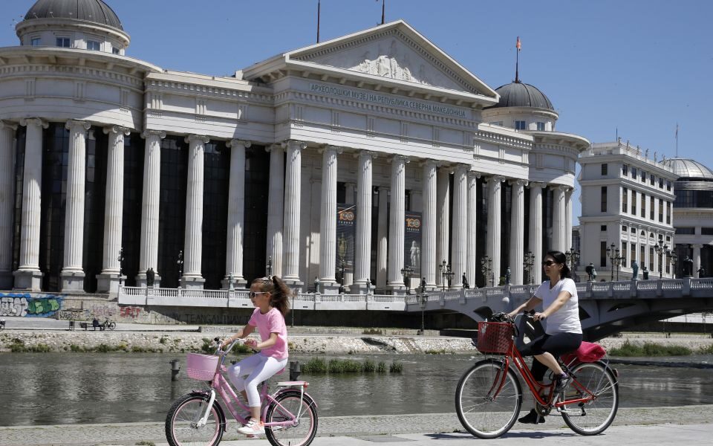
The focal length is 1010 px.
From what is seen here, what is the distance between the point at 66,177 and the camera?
261 ft

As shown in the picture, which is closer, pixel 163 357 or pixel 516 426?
pixel 516 426

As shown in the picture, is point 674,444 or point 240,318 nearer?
point 674,444

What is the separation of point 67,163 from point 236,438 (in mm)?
67770

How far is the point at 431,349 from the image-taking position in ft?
223

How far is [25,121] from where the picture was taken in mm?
78375

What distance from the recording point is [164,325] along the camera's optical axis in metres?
73.4

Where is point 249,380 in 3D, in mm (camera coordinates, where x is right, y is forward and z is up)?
(-1534, 14508, -2261)

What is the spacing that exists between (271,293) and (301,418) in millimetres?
1879

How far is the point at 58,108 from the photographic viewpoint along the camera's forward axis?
255 ft

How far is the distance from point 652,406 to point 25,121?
59.0m

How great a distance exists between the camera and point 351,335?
6738 cm

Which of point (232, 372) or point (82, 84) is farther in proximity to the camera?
point (82, 84)

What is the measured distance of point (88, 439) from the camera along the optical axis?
15.5 m

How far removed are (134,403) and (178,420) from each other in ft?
62.2

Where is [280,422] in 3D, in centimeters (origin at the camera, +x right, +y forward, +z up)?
(-111, 1464, -290)

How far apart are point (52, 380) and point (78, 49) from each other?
4332 cm

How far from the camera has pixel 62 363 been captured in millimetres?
47469

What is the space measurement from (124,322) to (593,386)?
60.9 m

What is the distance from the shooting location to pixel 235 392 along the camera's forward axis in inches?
584

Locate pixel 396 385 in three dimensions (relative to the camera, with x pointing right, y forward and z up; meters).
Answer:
(1.66, 42.19, -6.79)

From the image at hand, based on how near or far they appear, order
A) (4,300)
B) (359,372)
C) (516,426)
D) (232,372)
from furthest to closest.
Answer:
(4,300) > (359,372) > (516,426) > (232,372)

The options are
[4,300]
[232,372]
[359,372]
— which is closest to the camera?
[232,372]
